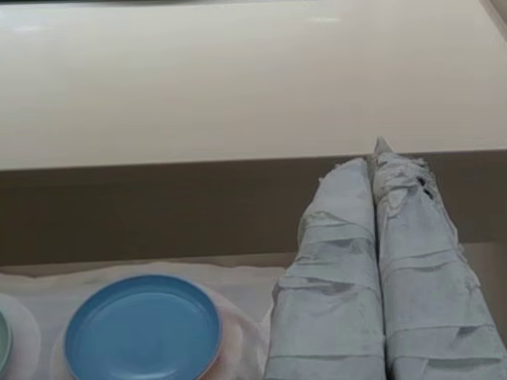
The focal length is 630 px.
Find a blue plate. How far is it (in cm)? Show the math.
Location: (146, 324)
Endpoints: (68, 363), (217, 314)
Apparent size = √((217 − 68)² + (363 − 314)²) = 157 px
Real size ≈ 19.2 cm
Depth = focal length × real size ÷ apparent size = 630 × 19.2 ÷ 157 = 77.0 cm
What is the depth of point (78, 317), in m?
0.814
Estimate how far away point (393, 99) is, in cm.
48.7
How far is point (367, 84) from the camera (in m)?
0.505
